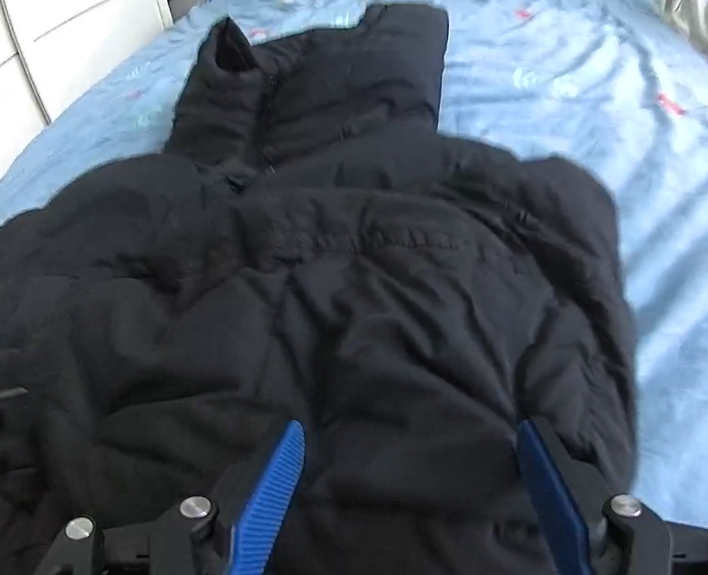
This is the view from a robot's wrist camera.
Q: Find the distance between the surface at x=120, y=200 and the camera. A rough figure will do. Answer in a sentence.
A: I'd estimate 32 cm.
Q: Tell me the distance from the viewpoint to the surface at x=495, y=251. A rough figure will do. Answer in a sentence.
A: It's 17 cm away.
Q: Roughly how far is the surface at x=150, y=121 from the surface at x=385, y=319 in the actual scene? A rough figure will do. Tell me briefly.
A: Close to 57 cm.
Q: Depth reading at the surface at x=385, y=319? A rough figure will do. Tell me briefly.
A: Roughly 14 cm.
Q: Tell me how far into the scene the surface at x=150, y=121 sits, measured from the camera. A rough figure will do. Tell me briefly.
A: Close to 54 cm.
